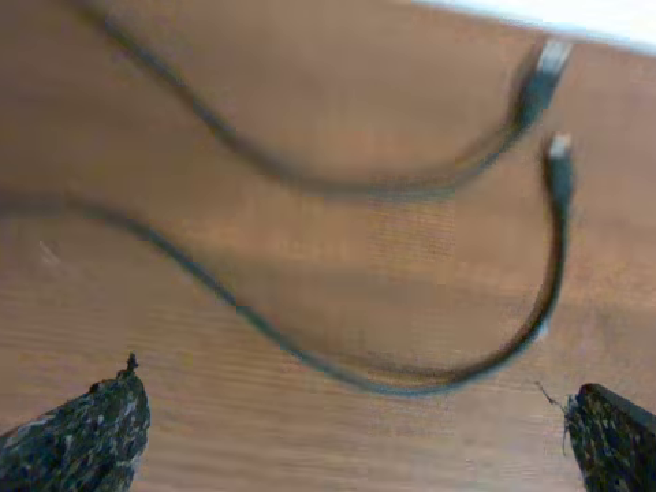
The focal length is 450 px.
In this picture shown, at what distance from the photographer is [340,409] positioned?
19.6 cm

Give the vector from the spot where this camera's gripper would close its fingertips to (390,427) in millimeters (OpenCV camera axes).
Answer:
(20, 47, 100)

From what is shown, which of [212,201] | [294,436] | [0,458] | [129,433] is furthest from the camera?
[212,201]

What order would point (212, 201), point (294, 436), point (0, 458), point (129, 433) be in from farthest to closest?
1. point (212, 201)
2. point (294, 436)
3. point (129, 433)
4. point (0, 458)

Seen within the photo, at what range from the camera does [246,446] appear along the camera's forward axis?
19.1cm

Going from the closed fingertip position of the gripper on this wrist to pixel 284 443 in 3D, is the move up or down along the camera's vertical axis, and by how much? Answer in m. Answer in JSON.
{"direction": "down", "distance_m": 0.051}

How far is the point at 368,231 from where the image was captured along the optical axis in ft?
0.702

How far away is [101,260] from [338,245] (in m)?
0.105

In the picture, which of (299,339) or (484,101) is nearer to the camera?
(299,339)

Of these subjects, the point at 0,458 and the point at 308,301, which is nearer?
the point at 0,458

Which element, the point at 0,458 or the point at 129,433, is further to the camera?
the point at 129,433

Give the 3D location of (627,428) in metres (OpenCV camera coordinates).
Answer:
(0.054, 0.033, 0.075)

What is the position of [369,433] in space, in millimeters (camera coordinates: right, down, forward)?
(19, 83, 194)

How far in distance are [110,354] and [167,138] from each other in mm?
102

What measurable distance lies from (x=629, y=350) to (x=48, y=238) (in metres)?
0.279

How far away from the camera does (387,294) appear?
8.18 inches

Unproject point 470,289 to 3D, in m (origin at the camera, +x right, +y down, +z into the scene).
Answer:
(0.070, 0.021, 0.210)

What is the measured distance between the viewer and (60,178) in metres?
0.213

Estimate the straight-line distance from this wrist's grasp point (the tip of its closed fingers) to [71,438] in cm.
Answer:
5.3

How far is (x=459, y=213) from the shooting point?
218 millimetres

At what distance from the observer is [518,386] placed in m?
0.201

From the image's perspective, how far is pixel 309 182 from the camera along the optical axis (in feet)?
0.716

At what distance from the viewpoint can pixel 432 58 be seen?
23.7 cm

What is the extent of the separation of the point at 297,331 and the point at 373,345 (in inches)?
1.39

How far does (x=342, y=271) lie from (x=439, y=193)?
63 mm

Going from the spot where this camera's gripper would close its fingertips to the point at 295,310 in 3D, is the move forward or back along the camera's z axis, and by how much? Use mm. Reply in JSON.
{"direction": "forward", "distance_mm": 110}

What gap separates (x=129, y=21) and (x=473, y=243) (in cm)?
20.7
